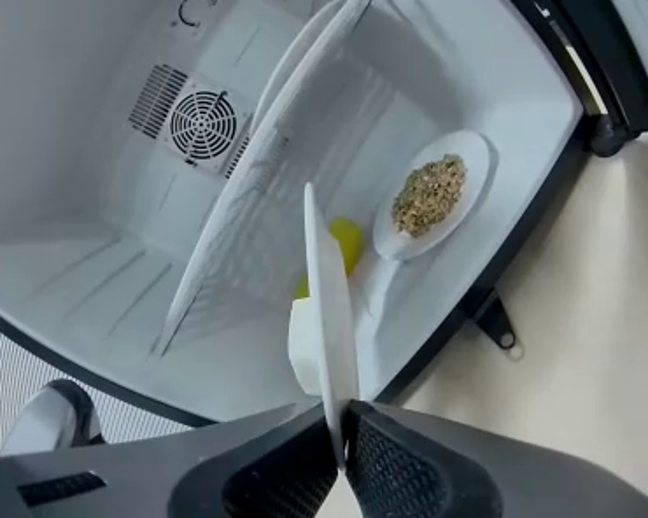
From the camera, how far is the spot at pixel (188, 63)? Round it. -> Depth: 27 cm.
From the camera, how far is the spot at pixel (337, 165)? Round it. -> Depth: 34 cm.
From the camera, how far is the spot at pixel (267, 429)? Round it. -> Depth: 8 cm.
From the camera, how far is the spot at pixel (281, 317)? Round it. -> Depth: 38 cm.
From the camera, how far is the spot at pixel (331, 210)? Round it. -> Depth: 36 cm.
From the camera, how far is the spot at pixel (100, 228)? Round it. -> Depth: 30 cm.
